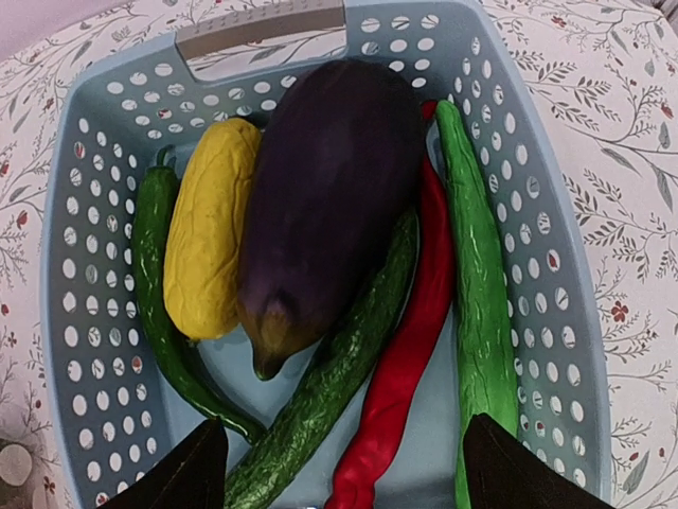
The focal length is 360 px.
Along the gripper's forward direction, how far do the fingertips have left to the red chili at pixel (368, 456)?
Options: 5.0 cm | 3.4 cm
3.4 cm
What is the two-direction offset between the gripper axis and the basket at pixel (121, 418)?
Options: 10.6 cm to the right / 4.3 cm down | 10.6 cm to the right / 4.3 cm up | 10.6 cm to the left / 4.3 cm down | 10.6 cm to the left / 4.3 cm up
10.6 cm to the left / 4.3 cm down
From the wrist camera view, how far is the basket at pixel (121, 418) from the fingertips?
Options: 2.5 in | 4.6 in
4.6 in
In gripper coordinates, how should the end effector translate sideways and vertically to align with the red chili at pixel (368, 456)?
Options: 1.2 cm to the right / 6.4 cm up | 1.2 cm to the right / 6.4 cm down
1.2 cm to the right / 6.4 cm down
